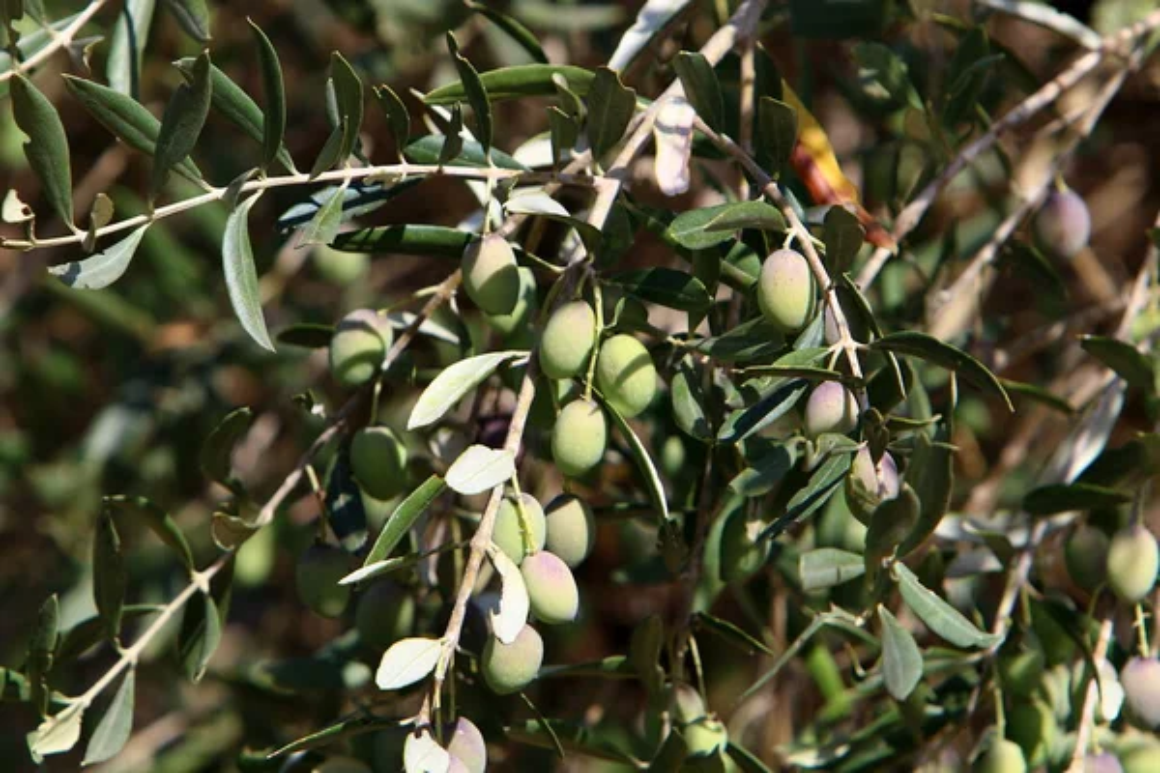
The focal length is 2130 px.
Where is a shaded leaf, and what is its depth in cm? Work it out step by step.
Location: (101, 263)
Edges: (64, 283), (147, 229)
Span in pixels = sqrt((147 - 64)^2 + (283 - 229)^2) = 99 px
Physical span: about 2.4 cm
Depth = focal length * physical span / span in pixels = 2130 * 2.4 / 99 = 51.6 cm
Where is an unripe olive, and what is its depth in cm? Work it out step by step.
Location: (787, 290)
Edges: (783, 250), (791, 331)
Span in pixels = sqrt((791 - 783)^2 + (331 - 250)^2) = 81 px
Physical span: about 2.0 cm
Depth = focal length * physical span / span in pixels = 2130 * 2.0 / 81 = 52.6 cm
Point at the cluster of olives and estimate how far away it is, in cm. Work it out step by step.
Location: (540, 574)
Edges: (509, 692), (557, 497)
Span in pixels = sqrt((557 - 509)^2 + (692 - 497)^2) = 201 px
Physical span: about 4.9 cm
Depth = focal length * physical span / span in pixels = 2130 * 4.9 / 201 = 51.9 cm
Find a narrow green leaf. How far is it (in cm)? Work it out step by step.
Location: (519, 84)
Edges: (424, 97), (594, 74)
Span in pixels = sqrt((594 - 424)^2 + (97 - 74)^2) = 172 px
Physical span: about 4.9 cm
Depth = focal length * physical span / span in pixels = 2130 * 4.9 / 172 = 60.7 cm
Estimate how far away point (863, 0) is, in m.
0.69
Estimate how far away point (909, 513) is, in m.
0.49
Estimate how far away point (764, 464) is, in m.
0.55
